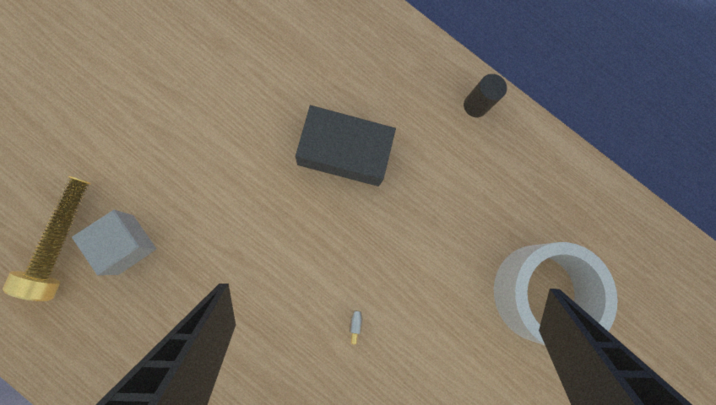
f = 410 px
Q: Need depth of the point at (340, 228) from the camera. (in centimeters) Tell me briefly.
A: Close to 41.9 centimeters.
Q: At what distance from the camera does the plug at (355, 326) appear (centimeters)? Tell me briefly.
A: Estimated at 39.3 centimeters.
Q: Give the depth of the cylinder at (485, 95) relative to the camera. (in centimeters) Answer in a sentence.
A: I'd estimate 40.4 centimeters.
Q: Give me the depth of the box at (344, 146). (in centimeters) Answer in a sentence.
A: The box at (344, 146) sits about 39.6 centimeters away.
Q: In this picture, how far from the camera is the bolt at (47, 250) (centimeters)? Tell me briefly.
A: Somewhere near 36.6 centimeters.
Q: How much is the distance from the bolt at (47, 250) to the point at (684, 134) (centimeters)? Tell me briefly.
A: About 99.9 centimeters apart.
